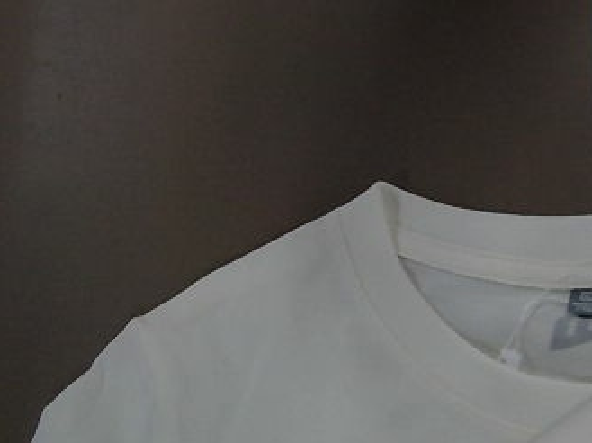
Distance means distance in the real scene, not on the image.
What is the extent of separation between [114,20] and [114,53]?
19 mm

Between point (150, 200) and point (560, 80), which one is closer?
point (560, 80)

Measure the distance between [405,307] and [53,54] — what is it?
0.786ft

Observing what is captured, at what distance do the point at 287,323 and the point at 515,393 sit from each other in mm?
99

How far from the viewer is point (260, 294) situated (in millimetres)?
366

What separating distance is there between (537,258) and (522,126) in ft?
0.178

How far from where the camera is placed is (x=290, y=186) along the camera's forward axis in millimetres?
373

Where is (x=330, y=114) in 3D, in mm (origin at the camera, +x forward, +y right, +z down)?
(372, 15, -48)

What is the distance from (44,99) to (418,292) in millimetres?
230

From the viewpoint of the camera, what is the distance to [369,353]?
341 millimetres

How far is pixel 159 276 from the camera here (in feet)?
1.282

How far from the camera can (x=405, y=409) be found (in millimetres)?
331

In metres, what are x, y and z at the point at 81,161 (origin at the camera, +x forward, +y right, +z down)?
(0.423, -0.109, -0.031)

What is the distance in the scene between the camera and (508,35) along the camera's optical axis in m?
0.345

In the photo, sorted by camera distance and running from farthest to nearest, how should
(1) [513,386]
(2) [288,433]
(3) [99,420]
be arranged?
(3) [99,420], (2) [288,433], (1) [513,386]

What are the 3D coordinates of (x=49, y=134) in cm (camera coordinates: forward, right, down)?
(43.5, -12.9, -4.6)

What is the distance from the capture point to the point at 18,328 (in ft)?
1.370

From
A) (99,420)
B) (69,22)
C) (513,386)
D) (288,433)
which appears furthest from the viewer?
(69,22)

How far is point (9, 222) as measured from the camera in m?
0.433

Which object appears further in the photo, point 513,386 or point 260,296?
point 260,296

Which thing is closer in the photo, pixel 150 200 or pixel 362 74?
pixel 362 74

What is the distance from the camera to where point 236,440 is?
35.7 cm

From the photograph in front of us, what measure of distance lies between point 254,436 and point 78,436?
0.090 meters
